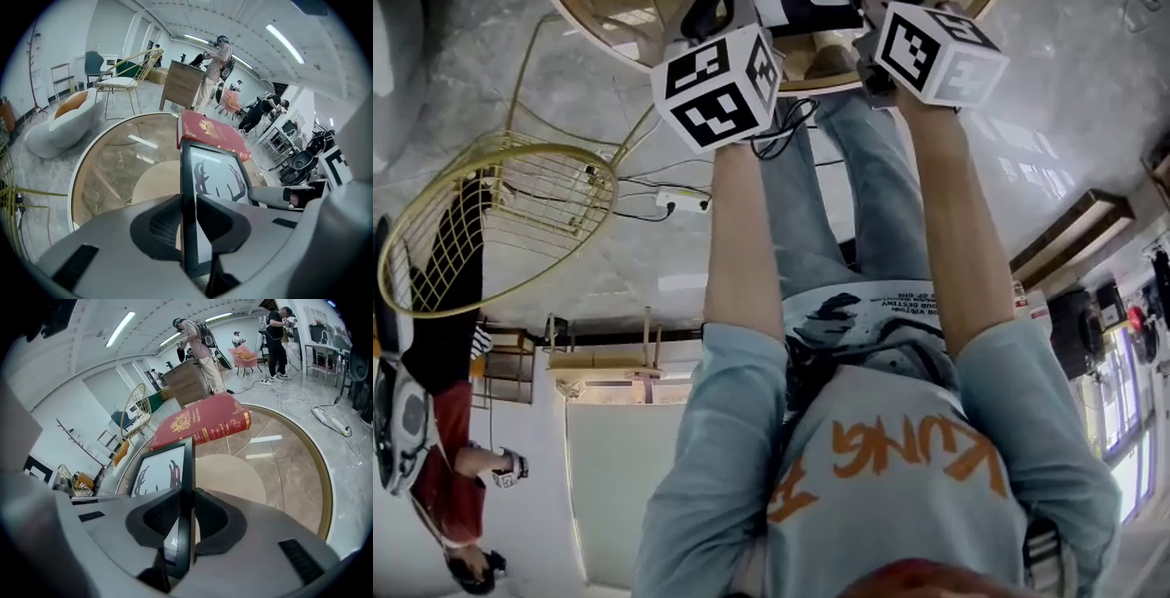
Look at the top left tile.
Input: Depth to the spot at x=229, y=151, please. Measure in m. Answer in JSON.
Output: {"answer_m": 0.223}
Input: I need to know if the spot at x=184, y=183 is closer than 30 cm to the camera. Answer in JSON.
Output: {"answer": true}
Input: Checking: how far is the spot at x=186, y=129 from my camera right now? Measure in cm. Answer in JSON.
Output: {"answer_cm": 20.9}
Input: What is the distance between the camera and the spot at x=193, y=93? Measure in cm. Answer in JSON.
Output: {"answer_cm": 105.9}
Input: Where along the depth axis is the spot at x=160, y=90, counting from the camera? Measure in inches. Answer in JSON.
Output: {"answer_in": 86.6}
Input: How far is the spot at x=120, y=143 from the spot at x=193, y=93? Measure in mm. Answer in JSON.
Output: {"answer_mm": 1169}
